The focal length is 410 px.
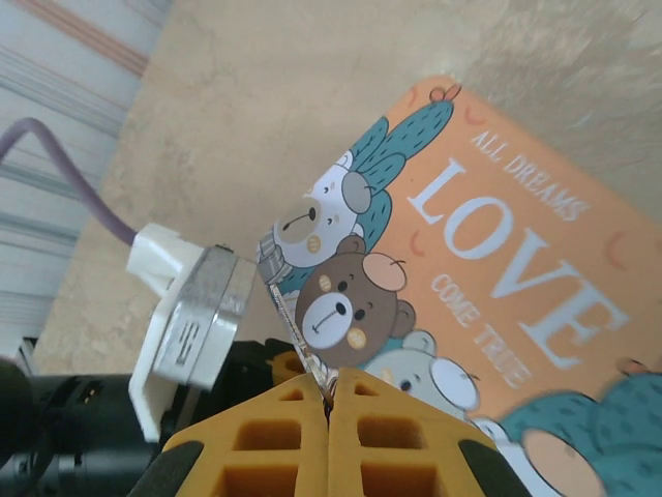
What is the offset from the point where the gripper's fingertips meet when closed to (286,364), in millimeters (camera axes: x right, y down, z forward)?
(-25, 25, 115)

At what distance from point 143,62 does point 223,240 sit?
0.439 metres

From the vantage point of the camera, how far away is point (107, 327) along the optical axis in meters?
0.474

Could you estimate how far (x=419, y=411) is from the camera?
7.3 cm

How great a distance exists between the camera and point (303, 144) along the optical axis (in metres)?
0.334

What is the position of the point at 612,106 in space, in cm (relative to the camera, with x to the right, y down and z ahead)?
(13.7, -6.9, 19.6)

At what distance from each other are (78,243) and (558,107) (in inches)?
24.75

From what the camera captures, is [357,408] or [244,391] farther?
[244,391]

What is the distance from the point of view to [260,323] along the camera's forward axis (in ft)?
1.031

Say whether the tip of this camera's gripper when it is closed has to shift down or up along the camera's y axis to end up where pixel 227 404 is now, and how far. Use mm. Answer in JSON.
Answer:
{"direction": "down", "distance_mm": 36}

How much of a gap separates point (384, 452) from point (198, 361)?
10.4 cm

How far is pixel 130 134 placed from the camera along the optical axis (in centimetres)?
57.0

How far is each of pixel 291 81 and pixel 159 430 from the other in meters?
0.303

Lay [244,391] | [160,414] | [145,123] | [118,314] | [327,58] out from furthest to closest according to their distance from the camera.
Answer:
1. [145,123]
2. [118,314]
3. [327,58]
4. [244,391]
5. [160,414]

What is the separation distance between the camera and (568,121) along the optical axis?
208 millimetres

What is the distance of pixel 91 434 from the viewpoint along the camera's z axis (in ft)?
0.562

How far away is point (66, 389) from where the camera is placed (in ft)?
0.618

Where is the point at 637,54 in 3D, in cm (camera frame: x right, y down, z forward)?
(14.8, -9.4, 19.5)

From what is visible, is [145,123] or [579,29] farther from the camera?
[145,123]

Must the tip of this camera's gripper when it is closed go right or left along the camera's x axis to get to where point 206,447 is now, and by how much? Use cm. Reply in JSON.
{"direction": "left", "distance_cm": 2.1}

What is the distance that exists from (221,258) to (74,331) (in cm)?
48.3

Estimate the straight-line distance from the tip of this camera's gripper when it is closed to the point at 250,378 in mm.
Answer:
110

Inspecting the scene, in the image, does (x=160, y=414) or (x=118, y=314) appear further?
(x=118, y=314)

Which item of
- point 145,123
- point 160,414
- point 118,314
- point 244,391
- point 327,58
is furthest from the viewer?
point 145,123

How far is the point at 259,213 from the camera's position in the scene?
348 millimetres

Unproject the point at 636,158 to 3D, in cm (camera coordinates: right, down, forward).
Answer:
(14.1, -4.1, 18.5)

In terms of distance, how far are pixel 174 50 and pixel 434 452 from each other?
2.027 feet
